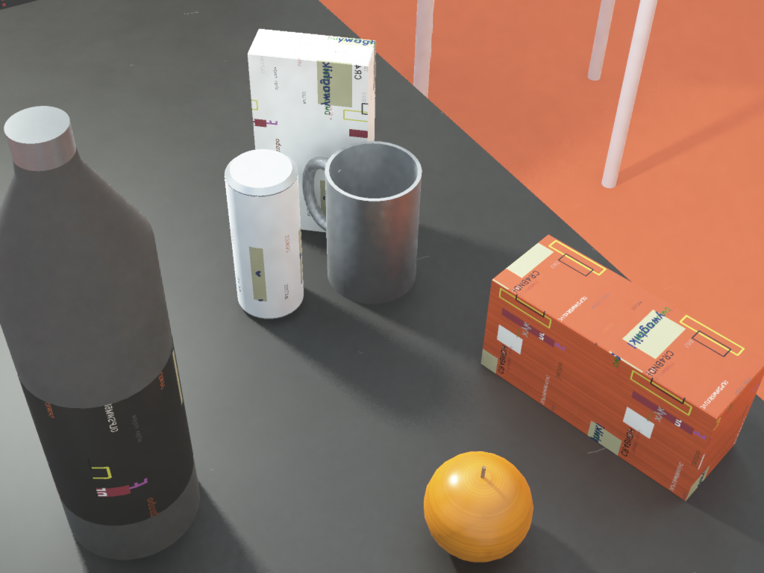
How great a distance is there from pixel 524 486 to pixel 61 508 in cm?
30.9

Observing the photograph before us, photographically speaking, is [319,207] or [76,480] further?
[319,207]

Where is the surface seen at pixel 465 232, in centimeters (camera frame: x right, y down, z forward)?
(7.3, -4.7, 91.0)

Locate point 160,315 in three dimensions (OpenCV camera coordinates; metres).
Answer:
(-0.121, 0.016, 0.569)

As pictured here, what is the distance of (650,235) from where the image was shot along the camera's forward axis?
1.947 m

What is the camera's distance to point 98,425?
57.8cm

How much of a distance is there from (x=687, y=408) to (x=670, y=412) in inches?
0.63

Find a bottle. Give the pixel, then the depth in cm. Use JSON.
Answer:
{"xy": [93, 345], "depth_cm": 53.5}

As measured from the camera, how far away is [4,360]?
2.606 feet

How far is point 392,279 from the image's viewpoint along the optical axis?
831 mm

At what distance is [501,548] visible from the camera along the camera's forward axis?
646mm

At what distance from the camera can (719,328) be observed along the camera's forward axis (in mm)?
1778

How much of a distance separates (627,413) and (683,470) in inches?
2.04

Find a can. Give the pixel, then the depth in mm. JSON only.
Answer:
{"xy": [265, 232], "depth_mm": 762}

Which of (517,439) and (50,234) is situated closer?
(50,234)

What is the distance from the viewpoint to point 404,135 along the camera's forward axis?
1.010 m

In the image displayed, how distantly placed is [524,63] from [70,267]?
6.487 feet

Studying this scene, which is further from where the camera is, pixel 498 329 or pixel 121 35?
pixel 121 35

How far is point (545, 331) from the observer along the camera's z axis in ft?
2.381
